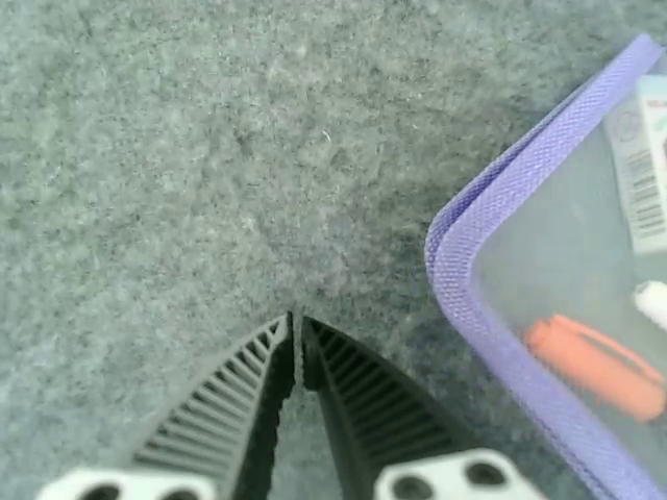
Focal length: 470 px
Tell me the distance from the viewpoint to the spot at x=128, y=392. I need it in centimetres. It's roughly 14.7 centimetres from the lens.
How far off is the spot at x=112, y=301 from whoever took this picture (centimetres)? I'd say 15.3 centimetres.
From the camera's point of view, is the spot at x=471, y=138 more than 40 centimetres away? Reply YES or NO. NO.
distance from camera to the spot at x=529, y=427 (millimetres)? Depth: 150 millimetres.
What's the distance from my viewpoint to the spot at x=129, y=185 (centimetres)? About 16.4 centimetres from the camera.
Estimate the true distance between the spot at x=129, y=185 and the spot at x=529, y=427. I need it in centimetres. Roughly 15.5 centimetres in a straight line.
